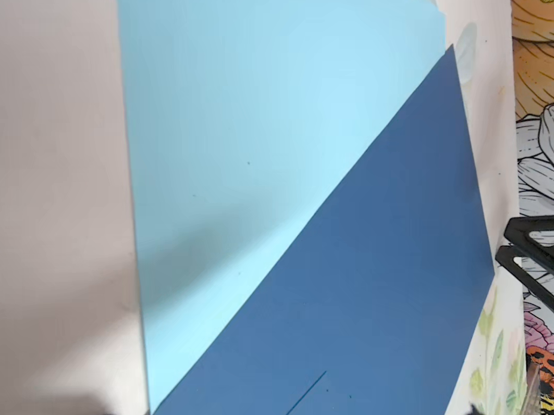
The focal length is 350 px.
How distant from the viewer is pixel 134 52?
0.100 meters

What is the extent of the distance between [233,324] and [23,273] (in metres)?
0.062

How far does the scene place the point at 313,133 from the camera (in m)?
0.148

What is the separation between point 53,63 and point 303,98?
0.279ft

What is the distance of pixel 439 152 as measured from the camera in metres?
0.234

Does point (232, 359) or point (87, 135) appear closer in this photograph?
point (87, 135)

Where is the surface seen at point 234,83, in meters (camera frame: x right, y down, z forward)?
(-0.014, -0.038, 0.121)

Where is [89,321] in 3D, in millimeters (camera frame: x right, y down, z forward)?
(-48, 28, 91)

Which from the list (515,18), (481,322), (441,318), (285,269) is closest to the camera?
(285,269)

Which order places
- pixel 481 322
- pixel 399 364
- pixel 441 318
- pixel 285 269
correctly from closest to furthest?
pixel 285 269
pixel 399 364
pixel 441 318
pixel 481 322

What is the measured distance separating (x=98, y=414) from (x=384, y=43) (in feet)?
0.627

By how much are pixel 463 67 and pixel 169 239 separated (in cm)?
25.1

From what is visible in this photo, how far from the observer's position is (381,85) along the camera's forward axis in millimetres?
184

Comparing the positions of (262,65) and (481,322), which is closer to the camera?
(262,65)

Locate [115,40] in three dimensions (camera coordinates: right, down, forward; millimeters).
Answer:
(-41, -40, 96)

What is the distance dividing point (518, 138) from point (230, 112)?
43.7cm

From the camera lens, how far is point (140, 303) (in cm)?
10.0

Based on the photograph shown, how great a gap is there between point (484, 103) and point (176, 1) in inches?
10.84

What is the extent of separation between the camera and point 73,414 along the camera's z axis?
8.8 cm

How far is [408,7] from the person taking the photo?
0.203 m

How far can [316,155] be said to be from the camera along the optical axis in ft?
0.489

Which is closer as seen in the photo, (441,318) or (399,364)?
(399,364)

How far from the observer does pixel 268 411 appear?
13.1 centimetres
